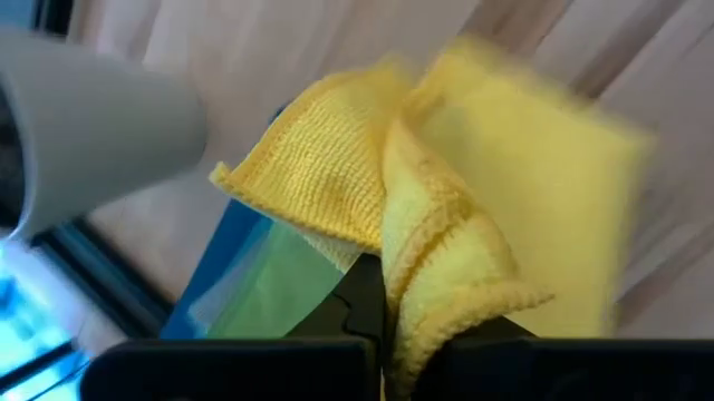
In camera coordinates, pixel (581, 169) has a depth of 19.0 cm.
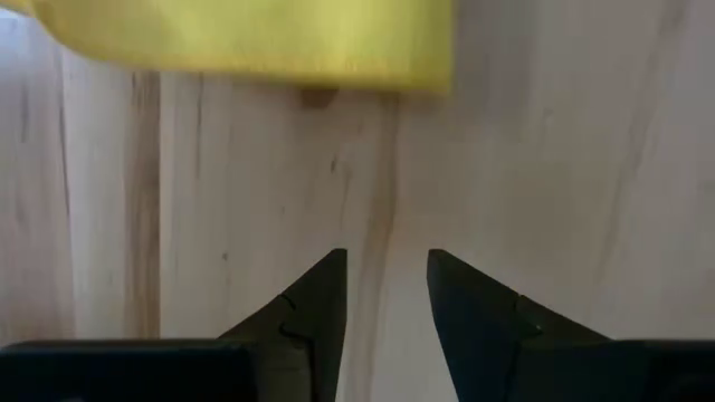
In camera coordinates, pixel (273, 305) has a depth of 6.9 cm.
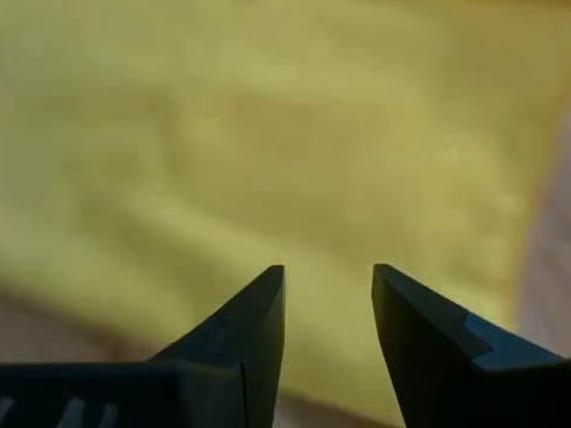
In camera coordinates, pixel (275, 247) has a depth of 15.0 cm.
